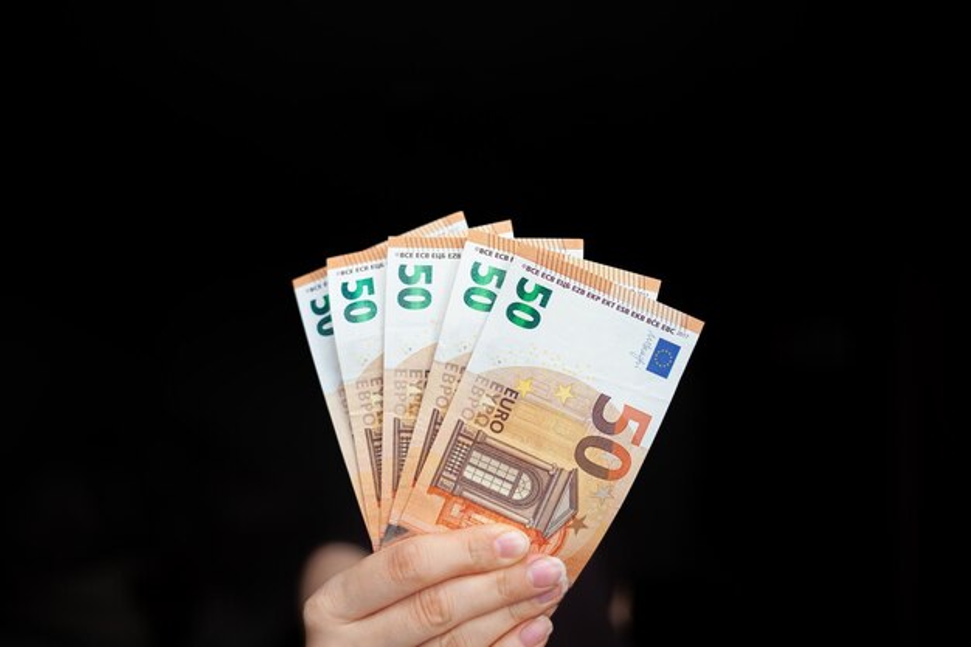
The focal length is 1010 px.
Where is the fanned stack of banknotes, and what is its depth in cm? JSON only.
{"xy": [492, 382], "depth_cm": 37.9}
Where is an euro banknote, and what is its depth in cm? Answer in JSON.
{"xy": [554, 407], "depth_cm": 38.0}
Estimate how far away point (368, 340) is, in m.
0.391
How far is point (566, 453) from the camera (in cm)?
37.9
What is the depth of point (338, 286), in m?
0.388
